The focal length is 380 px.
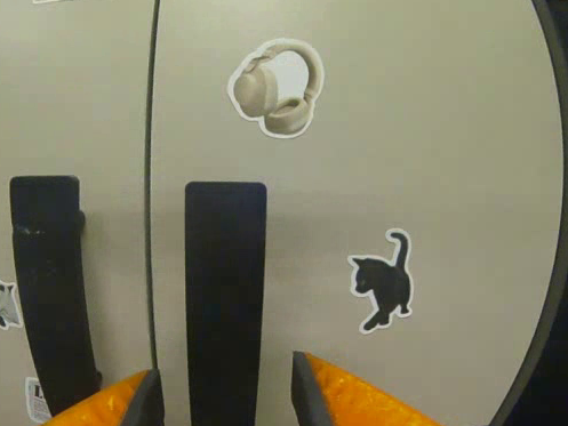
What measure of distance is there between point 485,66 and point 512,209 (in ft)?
0.311

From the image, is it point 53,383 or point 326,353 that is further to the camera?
point 326,353

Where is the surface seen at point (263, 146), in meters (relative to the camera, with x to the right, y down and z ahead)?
(-0.009, -0.034, 0.165)

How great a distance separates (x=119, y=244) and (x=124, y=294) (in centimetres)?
2.9

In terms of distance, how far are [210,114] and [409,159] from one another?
10.0cm

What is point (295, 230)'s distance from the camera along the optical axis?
172 mm

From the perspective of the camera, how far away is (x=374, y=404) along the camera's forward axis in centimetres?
10.2

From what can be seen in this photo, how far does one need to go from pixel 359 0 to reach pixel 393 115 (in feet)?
0.243

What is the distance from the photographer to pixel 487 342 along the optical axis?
0.663 feet

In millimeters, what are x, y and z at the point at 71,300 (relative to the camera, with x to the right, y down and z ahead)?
(-87, 43, 130)

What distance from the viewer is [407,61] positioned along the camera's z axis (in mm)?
170

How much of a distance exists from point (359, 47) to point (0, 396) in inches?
12.85

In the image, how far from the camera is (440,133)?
17.7 centimetres

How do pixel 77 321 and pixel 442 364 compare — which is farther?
pixel 442 364

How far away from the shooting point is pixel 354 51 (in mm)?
165

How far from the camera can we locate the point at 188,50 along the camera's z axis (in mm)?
154

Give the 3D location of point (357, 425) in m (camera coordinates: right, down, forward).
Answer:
(0.025, 0.070, 0.090)

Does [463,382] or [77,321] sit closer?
[77,321]

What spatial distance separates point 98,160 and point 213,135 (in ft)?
0.184

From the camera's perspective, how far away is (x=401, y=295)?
0.185m

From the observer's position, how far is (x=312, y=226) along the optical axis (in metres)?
0.173
